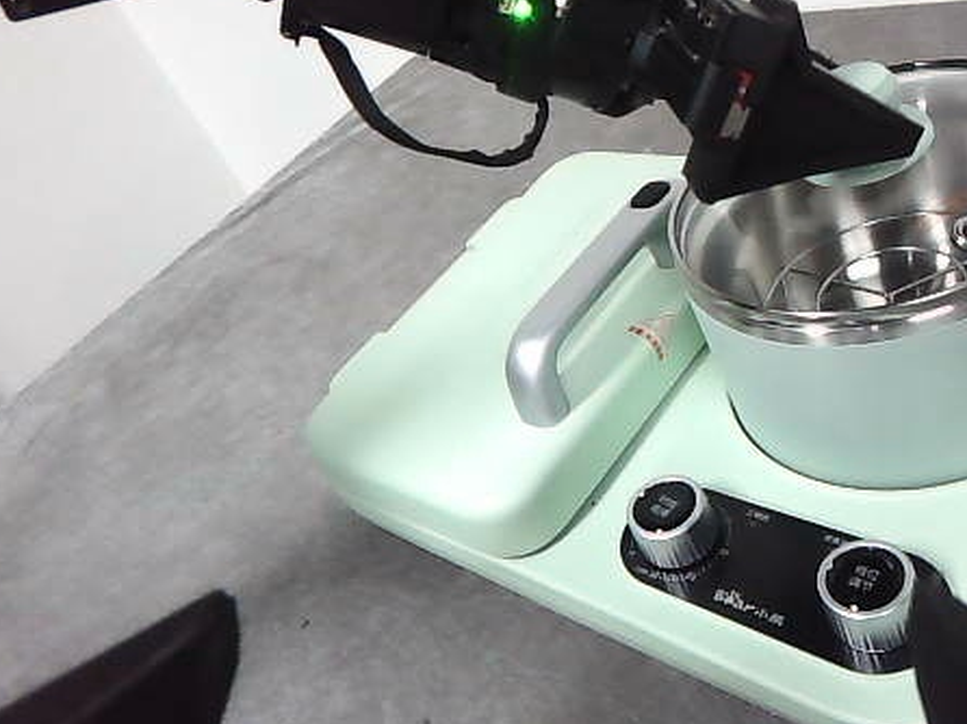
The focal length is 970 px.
Relative to the hand, does the knob located at (673, 519) fall on the left or right?
right

Gripper pointing at the chrome handle located at (638, 226) with under 2 cm of offset from its axis? Yes or no?
no

How far does the hand have to reach forward to get level with the knob located at (673, 519), in cm?
23.3

What's the camera's distance to the chrome handle located at (638, 226), in cm?
44.5

